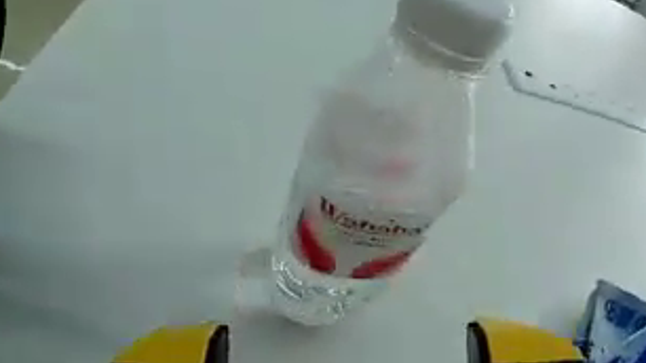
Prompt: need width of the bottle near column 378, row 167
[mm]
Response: around 54 millimetres

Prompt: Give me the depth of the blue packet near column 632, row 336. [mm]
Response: around 205 millimetres

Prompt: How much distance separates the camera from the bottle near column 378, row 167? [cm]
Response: around 13.2 centimetres

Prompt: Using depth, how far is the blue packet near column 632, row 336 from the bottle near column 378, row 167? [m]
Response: around 0.208 metres

